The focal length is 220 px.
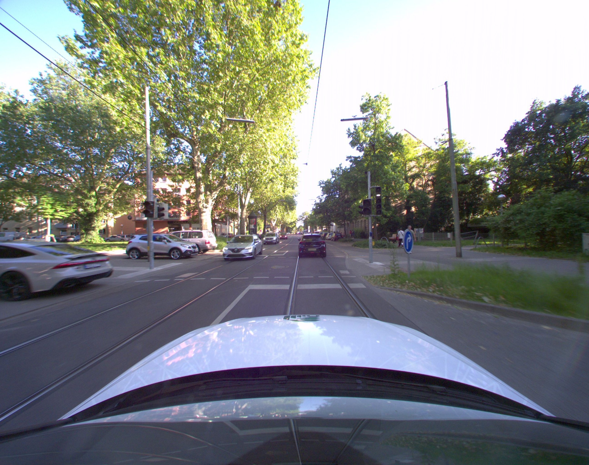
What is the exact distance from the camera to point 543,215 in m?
11.3

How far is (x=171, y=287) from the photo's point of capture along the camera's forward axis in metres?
6.39

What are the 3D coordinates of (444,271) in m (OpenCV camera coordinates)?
(4.05, 1.11, 6.13)

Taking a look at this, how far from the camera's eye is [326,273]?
7.99 meters

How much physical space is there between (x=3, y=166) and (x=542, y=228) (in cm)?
4855

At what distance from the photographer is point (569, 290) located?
3980 mm

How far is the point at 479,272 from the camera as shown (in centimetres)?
533

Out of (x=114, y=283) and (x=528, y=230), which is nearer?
(x=114, y=283)

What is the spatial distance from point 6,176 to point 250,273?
44785 mm

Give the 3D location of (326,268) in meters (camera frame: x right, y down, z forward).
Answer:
(1.14, 1.52, 9.17)

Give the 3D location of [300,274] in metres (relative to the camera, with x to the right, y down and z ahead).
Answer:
(0.05, 1.53, 7.95)

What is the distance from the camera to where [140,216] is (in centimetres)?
5208

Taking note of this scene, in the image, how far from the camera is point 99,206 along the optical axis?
31502 mm

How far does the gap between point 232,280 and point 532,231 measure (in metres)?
14.8

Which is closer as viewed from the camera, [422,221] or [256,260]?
[256,260]

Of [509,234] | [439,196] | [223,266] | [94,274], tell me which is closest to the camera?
[94,274]

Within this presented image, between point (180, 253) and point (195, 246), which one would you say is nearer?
point (180, 253)

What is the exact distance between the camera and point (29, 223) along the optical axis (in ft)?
168

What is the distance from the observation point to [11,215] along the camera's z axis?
47322 mm

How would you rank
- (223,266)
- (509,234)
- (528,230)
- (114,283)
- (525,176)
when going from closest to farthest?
(114,283)
(223,266)
(528,230)
(509,234)
(525,176)

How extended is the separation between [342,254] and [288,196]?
138 ft

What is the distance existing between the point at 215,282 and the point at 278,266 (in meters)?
3.21

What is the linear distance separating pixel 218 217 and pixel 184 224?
40.2 feet
